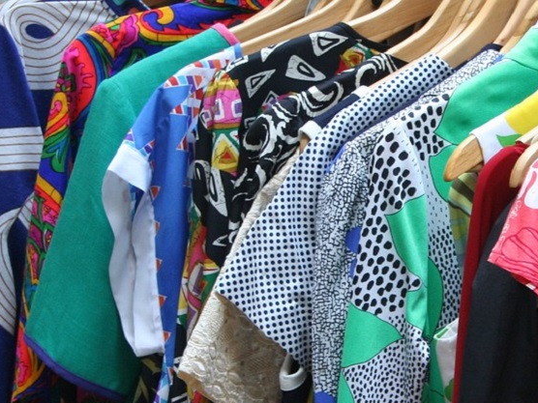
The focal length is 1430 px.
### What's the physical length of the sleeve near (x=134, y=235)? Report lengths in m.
0.36 meters, roughly.

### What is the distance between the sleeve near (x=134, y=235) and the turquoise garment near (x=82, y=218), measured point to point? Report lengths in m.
About 0.08 meters, straight-line.

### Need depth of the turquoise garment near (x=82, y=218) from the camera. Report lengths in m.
Around 2.03 meters.

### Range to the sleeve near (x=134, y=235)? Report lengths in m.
Somewhere near 2.03 meters.

